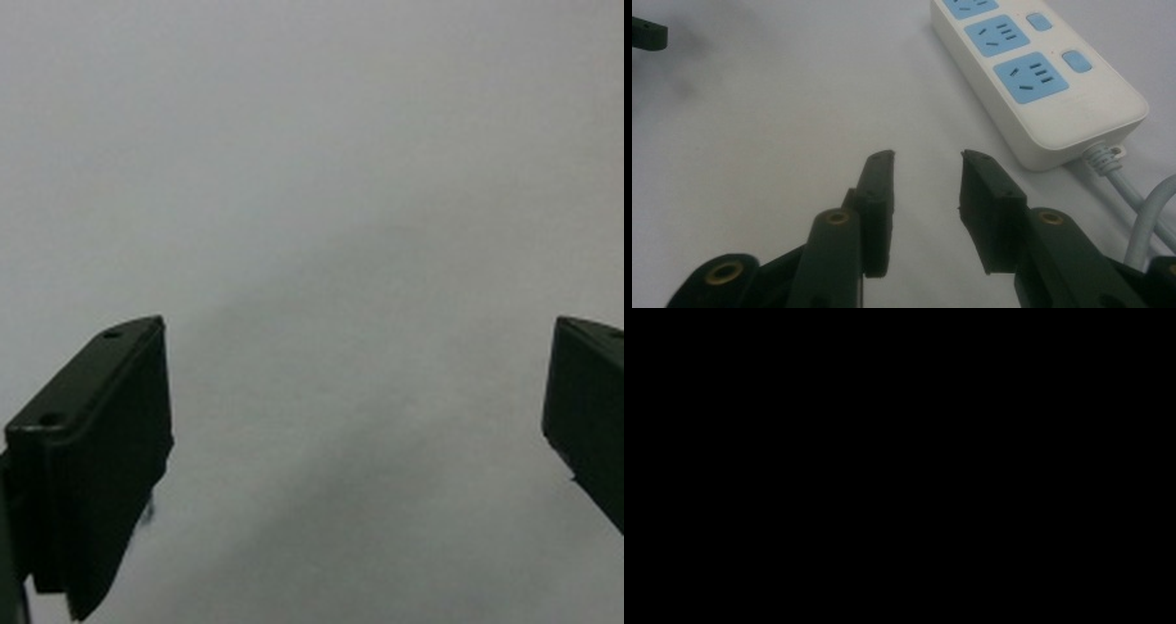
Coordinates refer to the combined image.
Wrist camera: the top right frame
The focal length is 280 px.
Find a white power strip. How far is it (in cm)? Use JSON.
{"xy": [1043, 82], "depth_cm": 16.7}
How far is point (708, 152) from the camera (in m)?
0.203
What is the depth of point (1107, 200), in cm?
16.0
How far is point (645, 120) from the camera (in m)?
0.223
